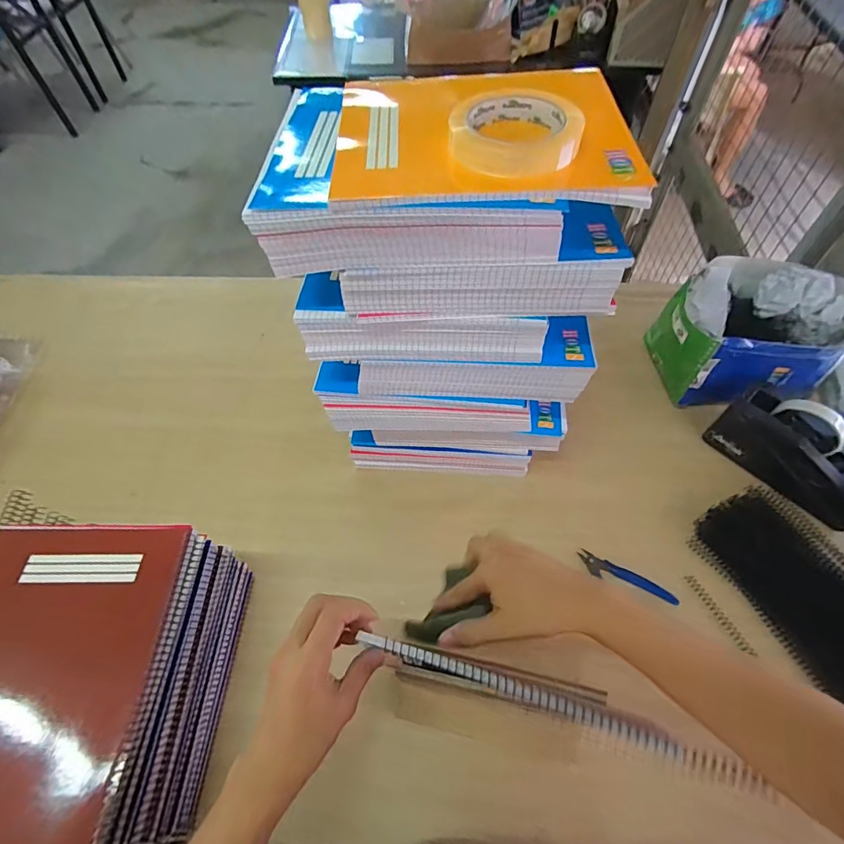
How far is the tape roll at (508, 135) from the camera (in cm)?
37.7
